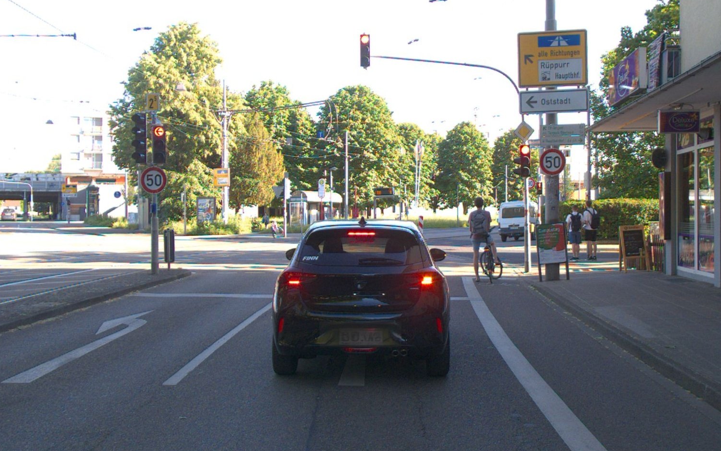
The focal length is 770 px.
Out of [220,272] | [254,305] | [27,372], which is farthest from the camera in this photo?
[220,272]

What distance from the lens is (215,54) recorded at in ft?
197

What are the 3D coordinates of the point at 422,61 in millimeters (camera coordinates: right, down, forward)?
(1676, -4195, 20682)

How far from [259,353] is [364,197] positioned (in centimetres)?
6886

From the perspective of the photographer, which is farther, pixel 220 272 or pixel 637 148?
pixel 637 148

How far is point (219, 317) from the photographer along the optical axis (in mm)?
11573

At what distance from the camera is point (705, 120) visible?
14.7 meters

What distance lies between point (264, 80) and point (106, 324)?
6814cm

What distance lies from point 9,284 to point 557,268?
13.6m

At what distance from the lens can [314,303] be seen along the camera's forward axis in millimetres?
6974

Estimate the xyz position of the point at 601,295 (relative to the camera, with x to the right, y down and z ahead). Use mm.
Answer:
(4155, 1146, 13165)

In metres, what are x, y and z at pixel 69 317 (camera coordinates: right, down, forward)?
(-4.23, 1.26, 11.45)

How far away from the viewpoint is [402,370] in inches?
294

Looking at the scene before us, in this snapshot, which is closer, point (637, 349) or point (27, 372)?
point (27, 372)

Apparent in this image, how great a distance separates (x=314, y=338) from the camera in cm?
706

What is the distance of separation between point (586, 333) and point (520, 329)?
87 centimetres

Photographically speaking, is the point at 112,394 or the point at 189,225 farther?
the point at 189,225

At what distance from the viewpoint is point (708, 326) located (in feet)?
30.2

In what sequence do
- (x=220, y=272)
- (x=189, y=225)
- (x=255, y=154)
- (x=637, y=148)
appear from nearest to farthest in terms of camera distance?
(x=220, y=272) < (x=637, y=148) < (x=189, y=225) < (x=255, y=154)

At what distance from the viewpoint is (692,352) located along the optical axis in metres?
7.76

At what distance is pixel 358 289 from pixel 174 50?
5616 cm

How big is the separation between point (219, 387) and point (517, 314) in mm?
6132

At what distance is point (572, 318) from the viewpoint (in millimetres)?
11366
